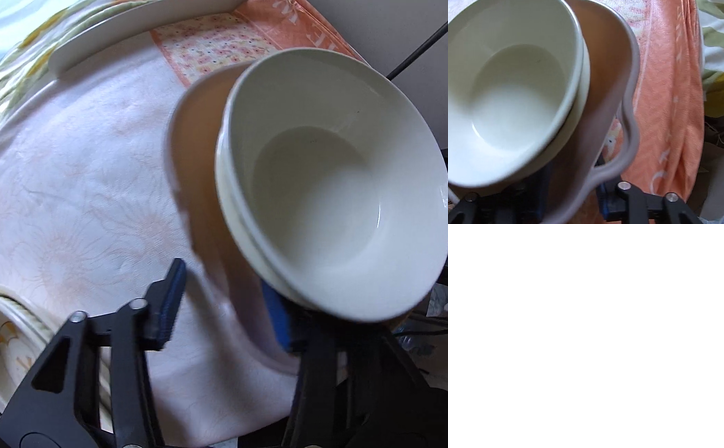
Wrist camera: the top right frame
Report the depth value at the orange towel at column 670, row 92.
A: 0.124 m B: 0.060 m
A
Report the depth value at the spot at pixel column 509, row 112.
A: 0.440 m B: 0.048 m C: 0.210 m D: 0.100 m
D
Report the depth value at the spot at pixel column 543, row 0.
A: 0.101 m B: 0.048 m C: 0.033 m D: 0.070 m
D
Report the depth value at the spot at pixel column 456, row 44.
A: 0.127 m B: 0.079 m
B
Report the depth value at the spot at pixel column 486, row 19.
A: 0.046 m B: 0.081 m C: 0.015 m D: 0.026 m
B
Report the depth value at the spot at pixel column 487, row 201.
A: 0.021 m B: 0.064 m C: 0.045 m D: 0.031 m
B
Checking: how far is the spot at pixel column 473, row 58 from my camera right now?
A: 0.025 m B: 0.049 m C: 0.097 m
C
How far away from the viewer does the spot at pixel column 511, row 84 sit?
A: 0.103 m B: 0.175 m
A
